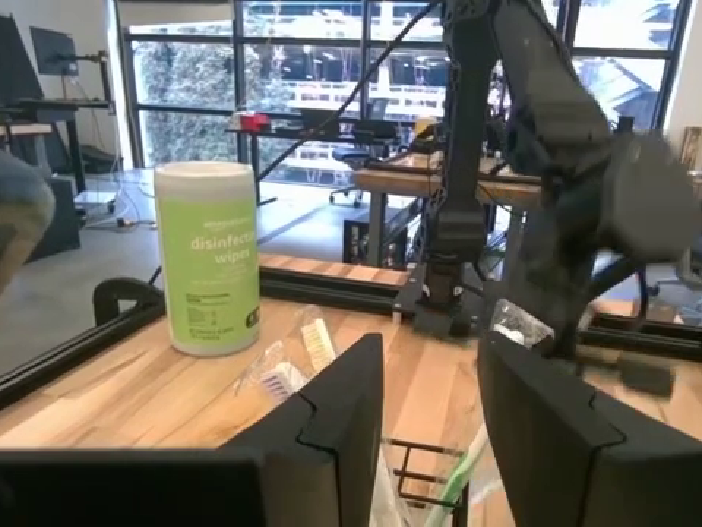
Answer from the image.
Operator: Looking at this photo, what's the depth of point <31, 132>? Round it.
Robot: I'd say 3.5 meters.
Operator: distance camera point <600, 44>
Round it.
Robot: 3.7 meters or so.
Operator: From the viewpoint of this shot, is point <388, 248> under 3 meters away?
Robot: Yes
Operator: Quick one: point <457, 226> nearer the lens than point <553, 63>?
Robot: No
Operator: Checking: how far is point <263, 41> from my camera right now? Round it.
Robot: That's 4.6 meters.
